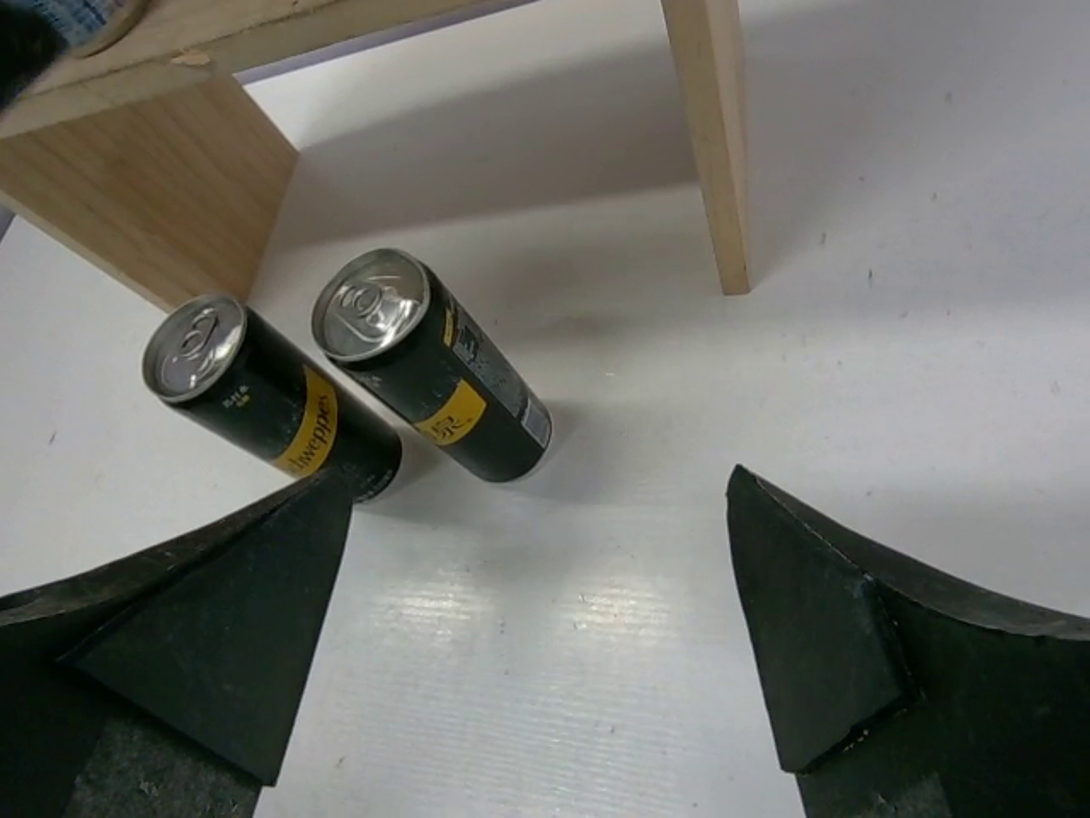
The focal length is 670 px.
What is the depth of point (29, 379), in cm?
58.4
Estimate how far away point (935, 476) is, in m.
0.305
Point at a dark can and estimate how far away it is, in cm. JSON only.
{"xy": [387, 322], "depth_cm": 26.1}
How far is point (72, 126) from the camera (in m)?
0.398
